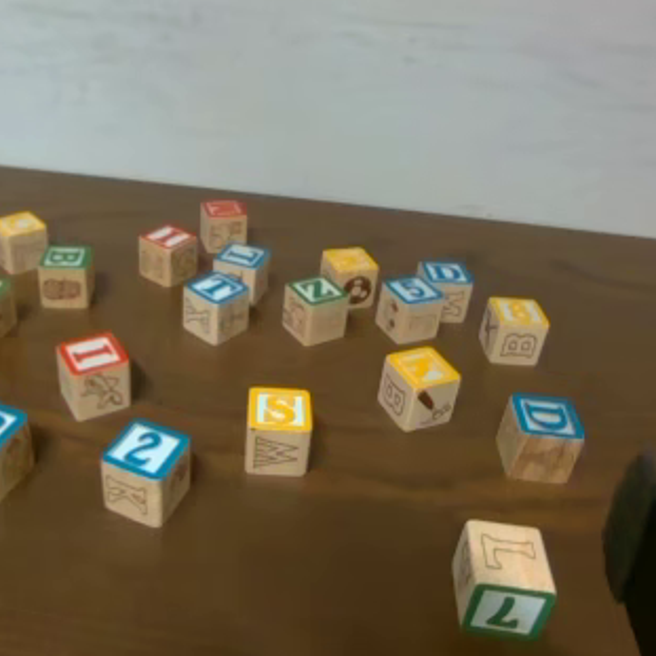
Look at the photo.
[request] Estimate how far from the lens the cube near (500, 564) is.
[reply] Roughly 25.9 centimeters
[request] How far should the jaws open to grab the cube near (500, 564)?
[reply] Roughly 3.7 centimeters
